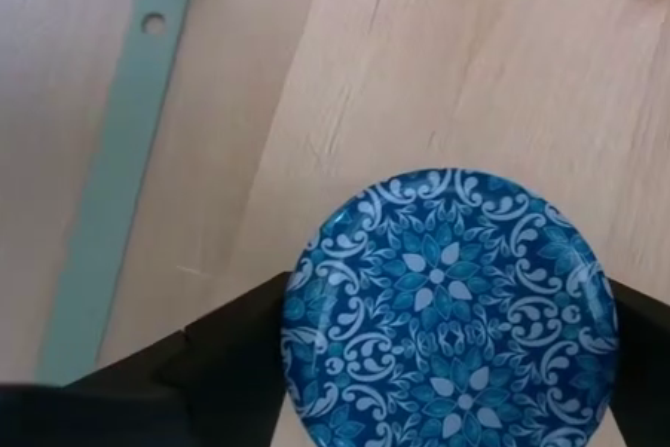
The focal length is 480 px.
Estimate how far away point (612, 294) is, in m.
0.093
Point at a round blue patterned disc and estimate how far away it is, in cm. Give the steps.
Position in the image: (452, 327)
Edges: (284, 321), (615, 321)
Size in the image = 615 − 284 = 331 px
Actual size ≈ 5.9 cm
Distance from the camera = focal length × actual size / size in the image = 480 × 5.9 / 331 = 8.6 cm
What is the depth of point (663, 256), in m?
0.123
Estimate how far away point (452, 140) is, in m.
0.129
